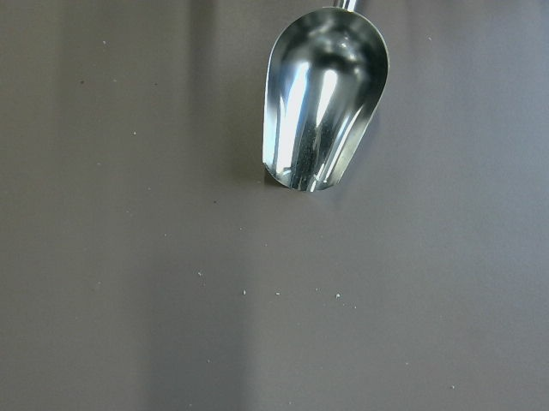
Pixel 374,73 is 1.3 inches above the table.
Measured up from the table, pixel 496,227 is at 0.0 inches.
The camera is 13.9 inches above the table.
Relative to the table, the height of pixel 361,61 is 1.2 inches.
